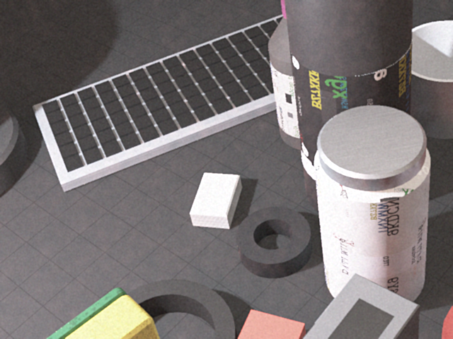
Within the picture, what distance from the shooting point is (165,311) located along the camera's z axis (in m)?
0.60

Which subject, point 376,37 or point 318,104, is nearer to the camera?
point 376,37

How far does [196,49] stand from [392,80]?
32.1 cm

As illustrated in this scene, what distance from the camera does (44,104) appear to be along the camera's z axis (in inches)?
30.92

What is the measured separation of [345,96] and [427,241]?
0.15 meters

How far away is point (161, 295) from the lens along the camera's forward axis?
1.910 ft

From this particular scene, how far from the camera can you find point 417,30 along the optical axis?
68.5 centimetres

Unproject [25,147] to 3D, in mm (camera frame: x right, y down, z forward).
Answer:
(-197, -22, 750)

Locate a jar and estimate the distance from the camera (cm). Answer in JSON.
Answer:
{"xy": [374, 198], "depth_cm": 47.7}

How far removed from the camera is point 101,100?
776 millimetres

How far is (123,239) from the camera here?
66.1cm

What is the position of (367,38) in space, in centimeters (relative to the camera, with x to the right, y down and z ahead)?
(9.3, -8.6, 50.4)

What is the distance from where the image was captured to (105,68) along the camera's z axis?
33.22 inches

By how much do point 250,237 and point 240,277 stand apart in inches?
1.28

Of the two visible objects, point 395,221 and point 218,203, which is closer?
point 395,221

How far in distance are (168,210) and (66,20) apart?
36.1 centimetres

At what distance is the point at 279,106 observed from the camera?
68.7 centimetres

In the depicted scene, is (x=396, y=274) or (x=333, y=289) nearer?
(x=396, y=274)
